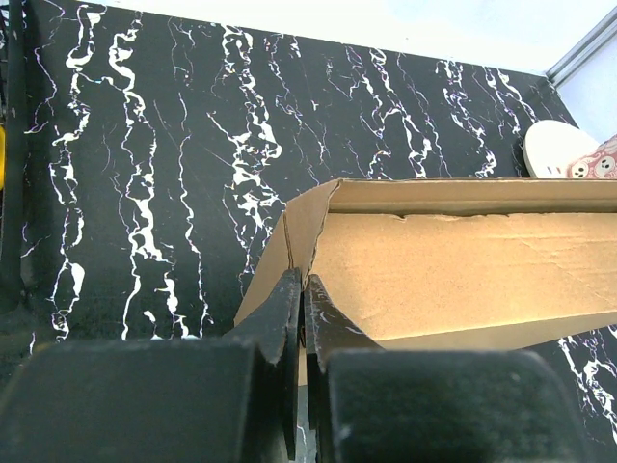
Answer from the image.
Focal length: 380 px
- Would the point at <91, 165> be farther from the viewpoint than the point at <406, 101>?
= No.
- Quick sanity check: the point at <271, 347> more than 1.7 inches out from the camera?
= Yes.
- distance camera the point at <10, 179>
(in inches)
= 11.1
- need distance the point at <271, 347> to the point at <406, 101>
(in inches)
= 20.5
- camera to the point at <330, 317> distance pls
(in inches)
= 3.8
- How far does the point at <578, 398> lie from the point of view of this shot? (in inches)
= 15.3
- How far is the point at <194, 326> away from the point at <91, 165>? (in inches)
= 6.9
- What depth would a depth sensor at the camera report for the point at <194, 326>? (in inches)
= 12.0
